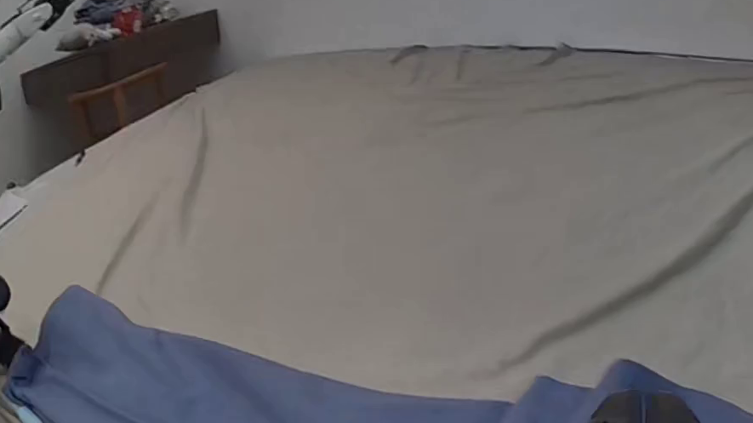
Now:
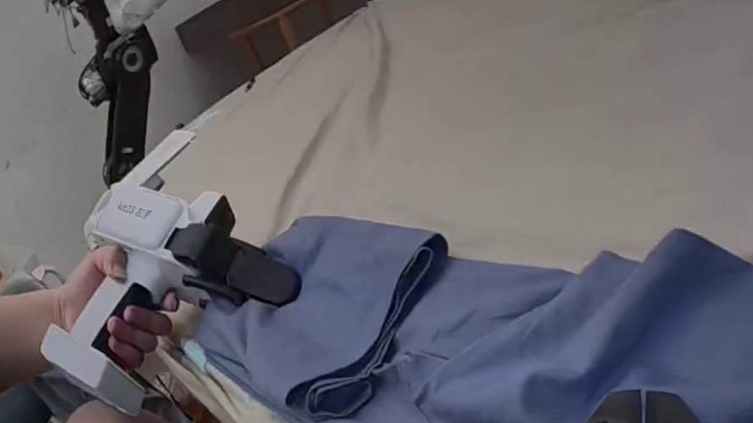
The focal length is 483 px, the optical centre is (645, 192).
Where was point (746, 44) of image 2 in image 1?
[514, 168]
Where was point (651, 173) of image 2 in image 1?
[405, 285]
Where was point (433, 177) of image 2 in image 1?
[229, 278]
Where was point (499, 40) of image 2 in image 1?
[304, 149]
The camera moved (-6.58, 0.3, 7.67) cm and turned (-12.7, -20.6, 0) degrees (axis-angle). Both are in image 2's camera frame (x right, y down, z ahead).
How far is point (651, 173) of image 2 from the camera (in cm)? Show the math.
Match in image 1: (405, 285)
Lens distortion: too large to triangulate
Depth by eye ~ 38.3 cm
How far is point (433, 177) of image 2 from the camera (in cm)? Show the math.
Match in image 1: (229, 278)
Lens distortion: too large to triangulate
Depth by eye ~ 42.8 cm
